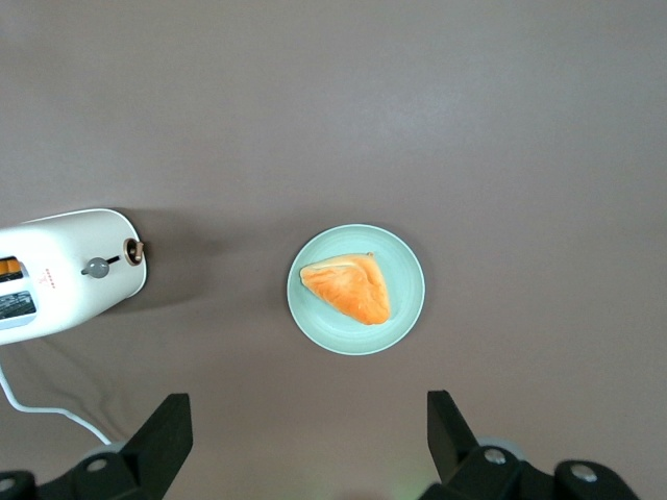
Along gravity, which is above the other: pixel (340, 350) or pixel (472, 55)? pixel (340, 350)
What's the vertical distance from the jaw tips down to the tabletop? 441 mm
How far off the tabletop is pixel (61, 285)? 162 mm
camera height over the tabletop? 581 mm
